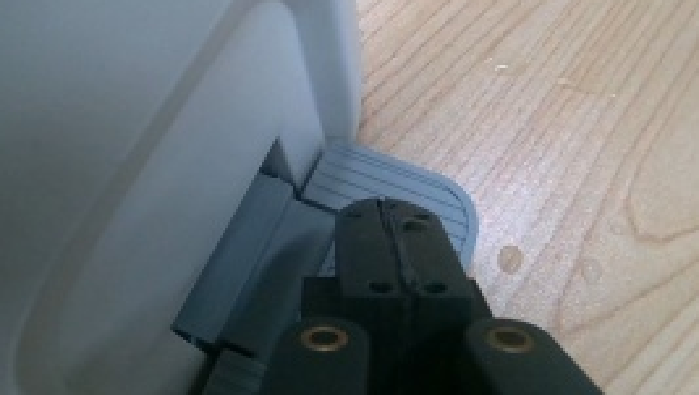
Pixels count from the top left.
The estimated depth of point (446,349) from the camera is 7.4 cm.
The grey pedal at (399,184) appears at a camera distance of 11.7 cm.
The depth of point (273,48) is 9.1 cm.
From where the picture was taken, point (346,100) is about 12.2 cm away.
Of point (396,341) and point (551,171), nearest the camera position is point (396,341).
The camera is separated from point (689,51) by 14.5 cm.
